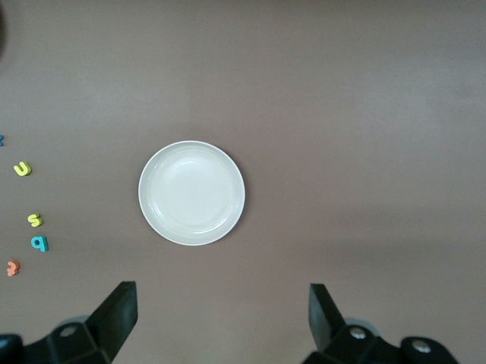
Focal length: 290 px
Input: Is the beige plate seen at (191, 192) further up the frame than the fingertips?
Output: yes
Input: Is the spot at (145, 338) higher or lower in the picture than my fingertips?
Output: lower
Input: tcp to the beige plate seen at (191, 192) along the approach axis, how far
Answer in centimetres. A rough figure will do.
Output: 41 cm
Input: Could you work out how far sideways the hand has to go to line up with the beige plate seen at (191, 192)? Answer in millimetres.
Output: 88 mm to the left
